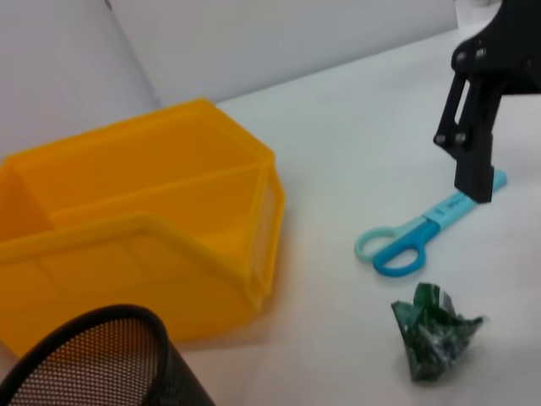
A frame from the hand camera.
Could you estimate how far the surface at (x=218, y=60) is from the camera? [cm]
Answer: 68.5 cm
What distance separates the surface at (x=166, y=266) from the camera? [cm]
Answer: 30.0 cm
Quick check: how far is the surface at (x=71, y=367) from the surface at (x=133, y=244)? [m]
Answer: 0.072 m
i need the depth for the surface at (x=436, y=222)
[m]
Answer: 0.350 m
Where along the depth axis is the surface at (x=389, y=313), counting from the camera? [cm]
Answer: 31.3 cm
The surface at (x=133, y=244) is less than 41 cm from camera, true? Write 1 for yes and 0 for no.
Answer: 1
